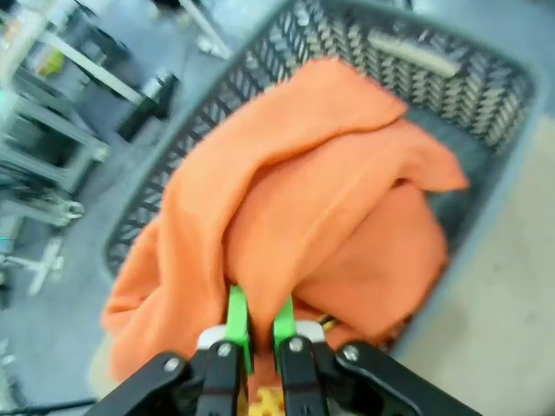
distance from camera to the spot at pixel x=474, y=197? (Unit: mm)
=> 267 mm
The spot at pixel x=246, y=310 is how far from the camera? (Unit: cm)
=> 12.1 cm
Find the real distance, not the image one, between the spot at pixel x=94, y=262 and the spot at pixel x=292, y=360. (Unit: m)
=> 1.896 m
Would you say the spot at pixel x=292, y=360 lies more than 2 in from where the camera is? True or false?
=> True
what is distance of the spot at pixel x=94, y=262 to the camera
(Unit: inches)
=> 65.5 in
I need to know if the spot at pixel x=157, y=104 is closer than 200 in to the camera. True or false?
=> True
